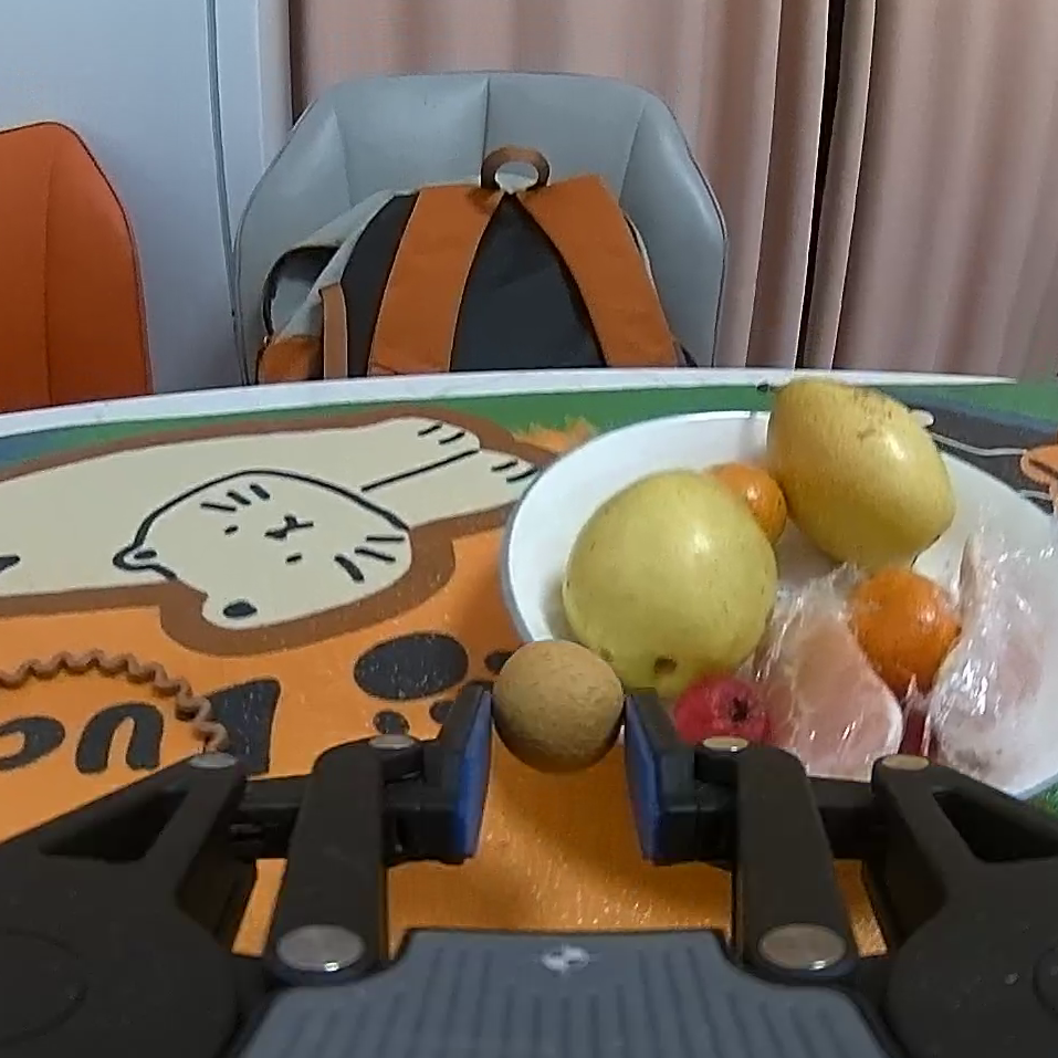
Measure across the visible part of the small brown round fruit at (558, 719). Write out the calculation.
Physical span ≈ 2.5 cm
Edges: (558, 641), (558, 772)
Span in the image = 772 - 641 = 131 px
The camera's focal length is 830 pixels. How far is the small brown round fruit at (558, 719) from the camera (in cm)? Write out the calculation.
Distance from the camera = focal length × physical span / span in the image = 830 × 2.5 / 131 = 15.8 cm
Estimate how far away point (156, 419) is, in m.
0.408
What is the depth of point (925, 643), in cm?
21.9
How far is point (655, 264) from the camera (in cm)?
74.3
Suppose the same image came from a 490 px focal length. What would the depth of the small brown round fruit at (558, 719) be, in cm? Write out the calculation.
Distance from the camera = focal length × physical span / span in the image = 490 × 2.5 / 131 = 9.4 cm
